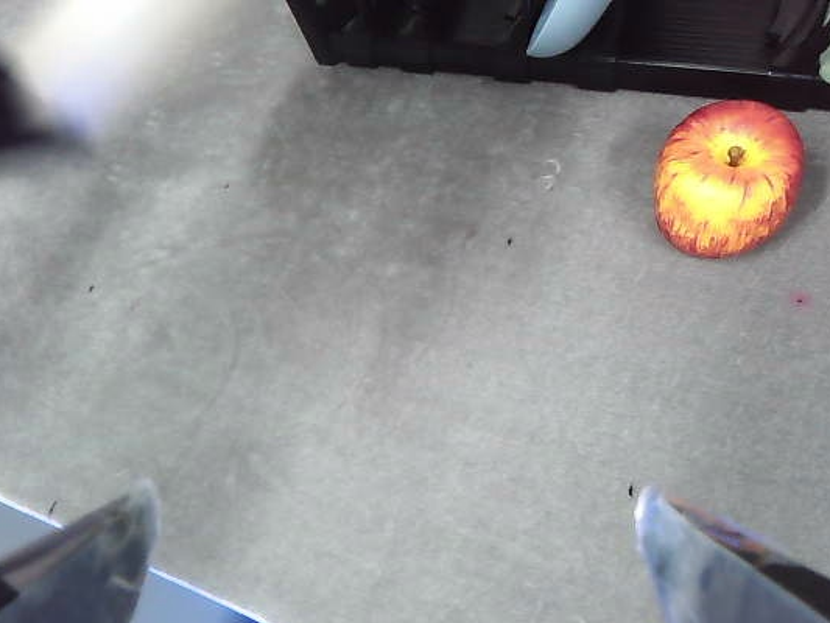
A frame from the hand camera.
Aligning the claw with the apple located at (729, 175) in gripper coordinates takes 15.4 centimetres right and 3.8 centimetres up.
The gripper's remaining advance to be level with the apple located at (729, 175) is 22.8 centimetres.
